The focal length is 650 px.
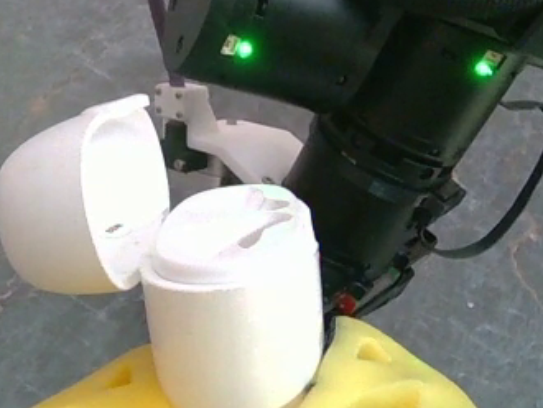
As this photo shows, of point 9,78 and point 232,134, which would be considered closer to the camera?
point 232,134

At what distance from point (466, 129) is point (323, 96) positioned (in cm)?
5.7

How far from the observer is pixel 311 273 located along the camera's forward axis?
7.6 centimetres

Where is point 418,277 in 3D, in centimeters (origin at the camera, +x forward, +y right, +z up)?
(42.1, 9.2, -4.5)

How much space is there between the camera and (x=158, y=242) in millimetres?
76

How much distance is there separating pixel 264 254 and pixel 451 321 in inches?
13.97

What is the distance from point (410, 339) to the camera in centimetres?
38.7

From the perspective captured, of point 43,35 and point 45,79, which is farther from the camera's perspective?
point 43,35

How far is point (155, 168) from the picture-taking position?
0.330ft

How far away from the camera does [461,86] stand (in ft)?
0.728

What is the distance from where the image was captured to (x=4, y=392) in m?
0.298

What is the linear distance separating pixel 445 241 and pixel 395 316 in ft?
0.269

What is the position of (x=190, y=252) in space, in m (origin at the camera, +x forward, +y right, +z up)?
(0.074, -0.009, -0.005)

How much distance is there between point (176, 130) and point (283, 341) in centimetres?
23.7

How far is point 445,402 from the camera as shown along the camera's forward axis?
0.073 m

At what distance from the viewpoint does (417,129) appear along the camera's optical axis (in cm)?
23.3

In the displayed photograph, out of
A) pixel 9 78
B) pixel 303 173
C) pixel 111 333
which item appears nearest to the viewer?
pixel 303 173
